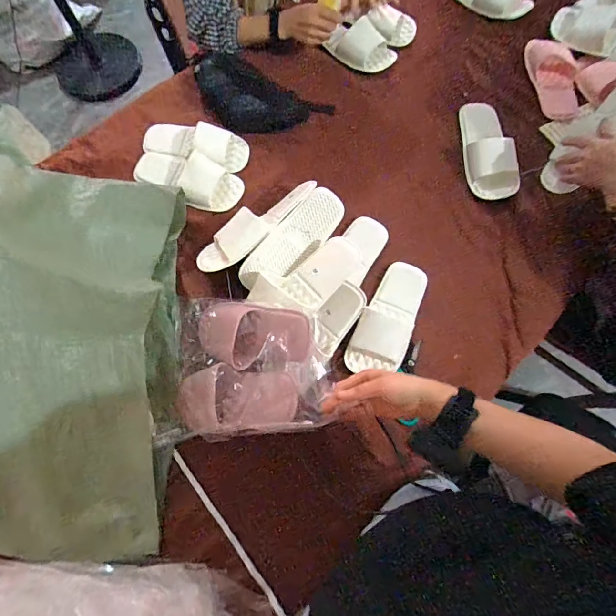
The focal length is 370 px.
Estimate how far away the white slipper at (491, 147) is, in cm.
76.5
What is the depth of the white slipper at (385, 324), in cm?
67.4
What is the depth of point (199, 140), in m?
0.77
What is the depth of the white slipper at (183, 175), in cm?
77.2
